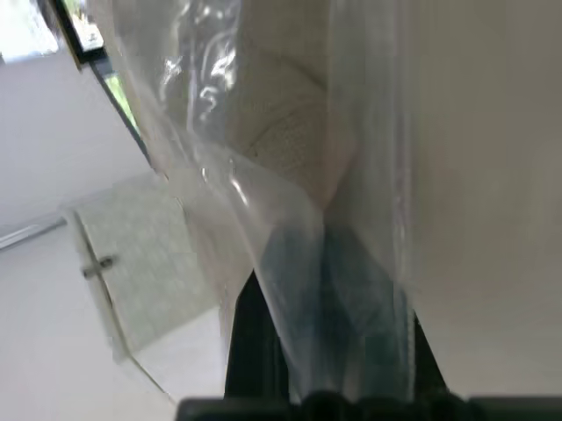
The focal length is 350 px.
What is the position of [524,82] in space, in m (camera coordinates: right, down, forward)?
(0.075, -0.040, 0.106)

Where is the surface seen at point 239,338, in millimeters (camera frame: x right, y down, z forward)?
(-8, 24, 66)

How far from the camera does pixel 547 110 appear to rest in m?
0.105

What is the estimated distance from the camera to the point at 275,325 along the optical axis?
66mm

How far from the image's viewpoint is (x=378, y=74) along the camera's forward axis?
100 mm

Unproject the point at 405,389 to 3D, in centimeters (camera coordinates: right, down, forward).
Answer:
(2.1, 3.1, 5.9)

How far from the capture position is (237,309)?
69mm

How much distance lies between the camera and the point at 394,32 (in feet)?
0.323

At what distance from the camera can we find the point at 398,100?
102mm

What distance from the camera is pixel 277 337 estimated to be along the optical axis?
0.207 feet

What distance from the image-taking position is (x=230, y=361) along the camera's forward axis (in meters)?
0.068

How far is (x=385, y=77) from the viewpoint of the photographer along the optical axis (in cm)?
10.0
